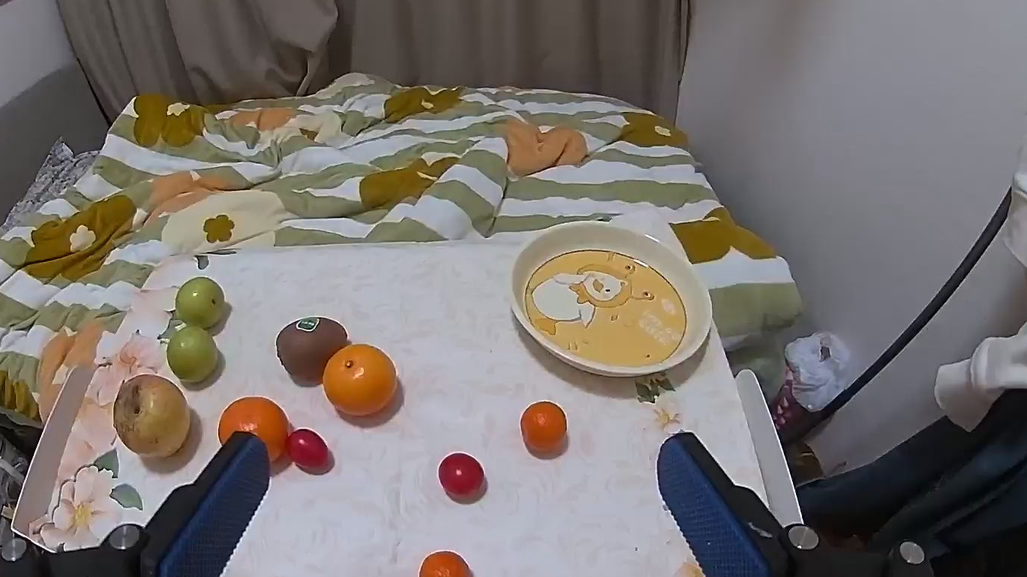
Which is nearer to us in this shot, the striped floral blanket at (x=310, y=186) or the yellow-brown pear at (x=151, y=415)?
The yellow-brown pear.
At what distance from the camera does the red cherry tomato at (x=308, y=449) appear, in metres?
0.322 m.
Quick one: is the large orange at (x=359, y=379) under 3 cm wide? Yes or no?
No.
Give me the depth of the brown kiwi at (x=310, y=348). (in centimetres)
37.3 cm.
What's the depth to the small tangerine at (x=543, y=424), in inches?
12.7 in.
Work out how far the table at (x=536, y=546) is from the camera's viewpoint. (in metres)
0.288 m.
